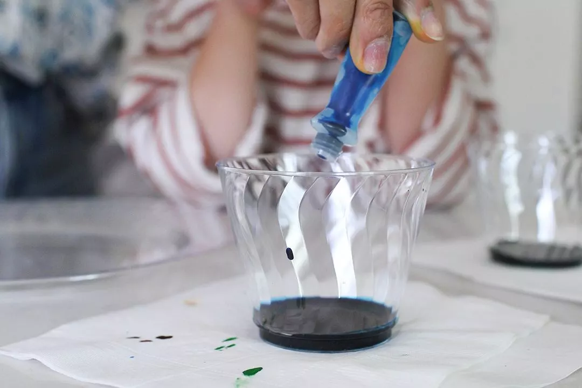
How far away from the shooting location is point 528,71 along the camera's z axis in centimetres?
96

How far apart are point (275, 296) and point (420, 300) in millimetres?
81

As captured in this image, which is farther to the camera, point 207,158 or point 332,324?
point 207,158

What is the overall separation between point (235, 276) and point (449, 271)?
0.38 ft

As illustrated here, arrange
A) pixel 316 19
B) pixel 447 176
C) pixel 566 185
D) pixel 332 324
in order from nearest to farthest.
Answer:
pixel 332 324 → pixel 316 19 → pixel 566 185 → pixel 447 176

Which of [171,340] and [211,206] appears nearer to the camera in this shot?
[171,340]

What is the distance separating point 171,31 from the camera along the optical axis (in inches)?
26.5

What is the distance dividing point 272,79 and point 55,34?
9.9 inches

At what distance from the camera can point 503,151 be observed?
43 cm

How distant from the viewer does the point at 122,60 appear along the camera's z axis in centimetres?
73

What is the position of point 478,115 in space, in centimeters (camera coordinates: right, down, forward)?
(20, -8, 65)

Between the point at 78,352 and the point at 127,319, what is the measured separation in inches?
1.6

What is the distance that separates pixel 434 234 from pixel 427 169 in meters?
0.23

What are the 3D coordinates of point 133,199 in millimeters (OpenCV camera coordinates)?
(-158, 6, 627)

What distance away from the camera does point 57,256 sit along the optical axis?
376 millimetres

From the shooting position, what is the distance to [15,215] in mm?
513

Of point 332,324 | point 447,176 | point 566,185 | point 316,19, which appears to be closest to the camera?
point 332,324

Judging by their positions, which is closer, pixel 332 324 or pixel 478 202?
pixel 332 324

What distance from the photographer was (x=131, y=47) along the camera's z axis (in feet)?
2.40

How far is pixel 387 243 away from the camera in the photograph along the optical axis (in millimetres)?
239

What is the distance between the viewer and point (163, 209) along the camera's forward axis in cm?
54

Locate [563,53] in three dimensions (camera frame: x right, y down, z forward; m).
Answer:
(0.42, -0.22, 0.96)

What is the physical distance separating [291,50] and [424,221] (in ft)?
0.79
